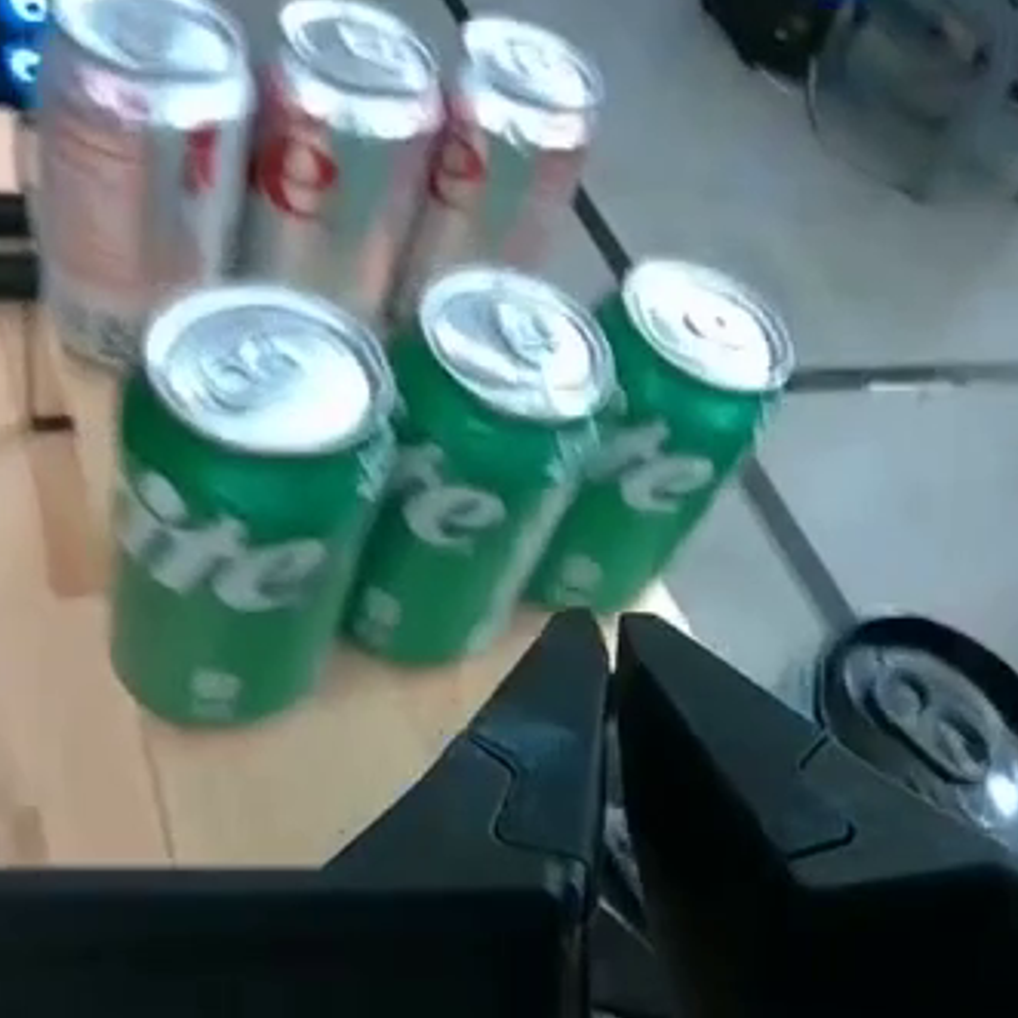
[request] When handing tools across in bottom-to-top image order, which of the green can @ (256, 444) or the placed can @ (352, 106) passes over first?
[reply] The green can
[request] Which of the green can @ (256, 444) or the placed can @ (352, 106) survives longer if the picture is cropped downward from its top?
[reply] The green can
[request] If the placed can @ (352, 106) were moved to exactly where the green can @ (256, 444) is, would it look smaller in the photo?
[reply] No
